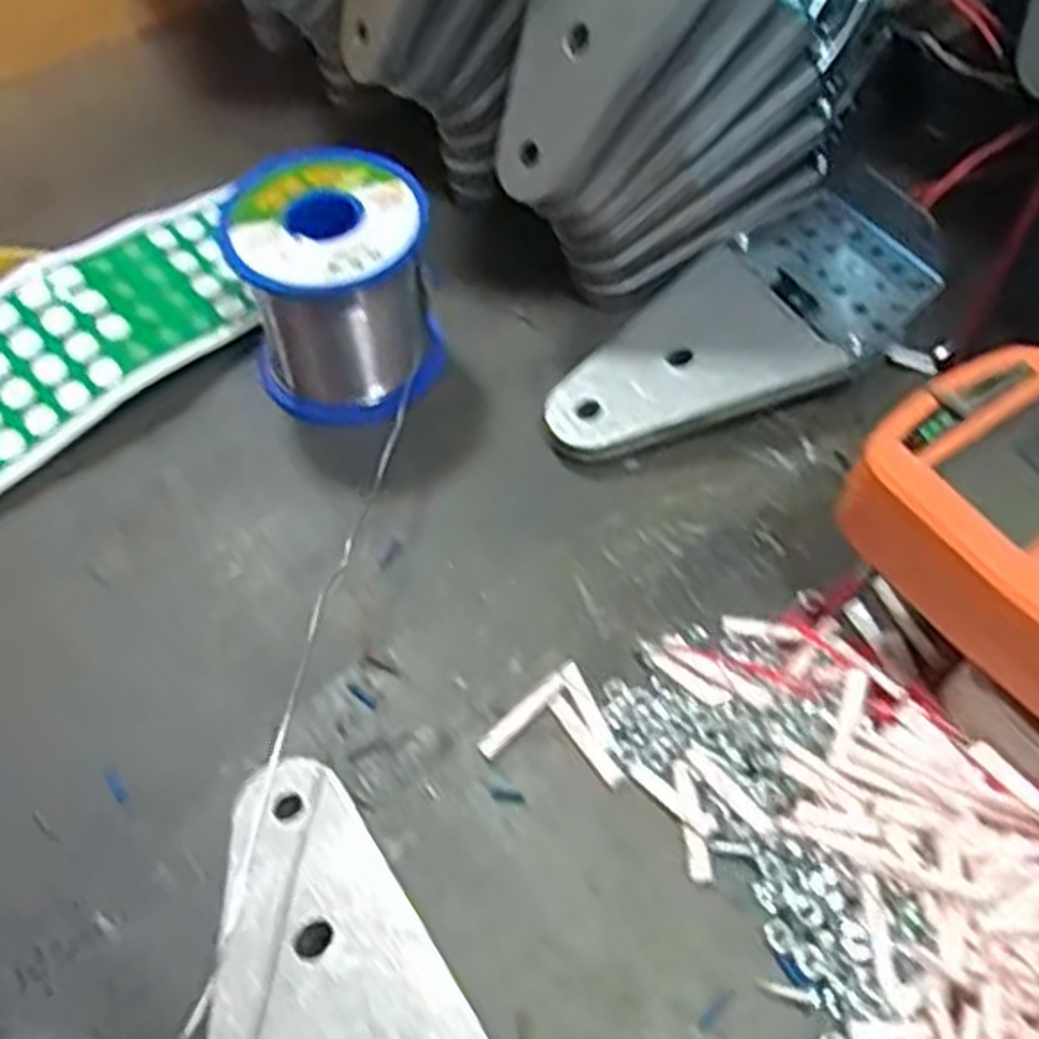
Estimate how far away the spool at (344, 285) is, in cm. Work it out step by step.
Edges: (330, 146), (330, 424)
Actual size ≈ 9.4 cm
Apparent size = 424 - 146 = 278 px
Focal length ≈ 1040 px
Depth = focal length · actual size / apparent size = 1040 · 9.4 / 278 = 35.2 cm
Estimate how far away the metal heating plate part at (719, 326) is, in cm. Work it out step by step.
Edges: (549, 437), (913, 250)
Actual size ≈ 14.1 cm
Apparent size = √((913 - 549)² + (437 - 250)²) = 409 px
Depth = focal length · actual size / apparent size = 1040 · 14.1 / 409 = 35.9 cm
